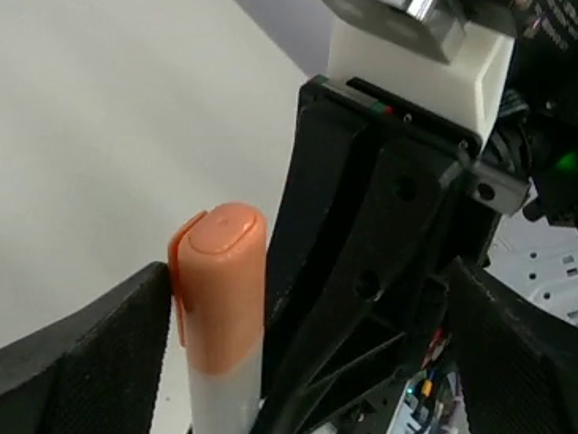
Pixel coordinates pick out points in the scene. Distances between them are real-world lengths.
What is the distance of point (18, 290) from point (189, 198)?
172 mm

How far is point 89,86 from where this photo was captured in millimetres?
556

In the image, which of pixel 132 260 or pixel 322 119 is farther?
pixel 132 260

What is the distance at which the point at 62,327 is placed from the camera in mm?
106

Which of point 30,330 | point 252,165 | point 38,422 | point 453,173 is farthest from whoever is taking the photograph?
point 252,165

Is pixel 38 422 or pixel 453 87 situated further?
pixel 453 87

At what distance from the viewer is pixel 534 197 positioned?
0.289 meters

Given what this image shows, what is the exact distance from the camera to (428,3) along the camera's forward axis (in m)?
0.146

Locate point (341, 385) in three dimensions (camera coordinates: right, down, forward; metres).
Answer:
(0.019, 0.060, 0.224)

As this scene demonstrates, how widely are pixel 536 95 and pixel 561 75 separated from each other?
1.3cm

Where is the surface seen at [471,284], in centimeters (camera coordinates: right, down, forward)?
(3.8, 1.4, 12.8)

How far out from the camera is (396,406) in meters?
0.579

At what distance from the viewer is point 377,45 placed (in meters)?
0.189

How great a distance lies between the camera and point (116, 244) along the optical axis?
1.645ft

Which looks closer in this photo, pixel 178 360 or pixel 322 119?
pixel 322 119

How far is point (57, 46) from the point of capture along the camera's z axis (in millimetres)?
556

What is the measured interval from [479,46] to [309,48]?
644 mm

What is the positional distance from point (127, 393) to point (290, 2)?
72.7 cm

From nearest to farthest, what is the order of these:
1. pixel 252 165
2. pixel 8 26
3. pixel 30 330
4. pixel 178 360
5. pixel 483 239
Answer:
pixel 483 239, pixel 30 330, pixel 178 360, pixel 8 26, pixel 252 165

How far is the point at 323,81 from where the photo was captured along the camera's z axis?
19.9cm

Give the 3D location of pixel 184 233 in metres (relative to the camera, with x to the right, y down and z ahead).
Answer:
(-0.023, 0.004, 0.139)

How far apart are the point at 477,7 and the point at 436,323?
0.110 meters

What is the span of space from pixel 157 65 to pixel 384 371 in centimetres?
46.8
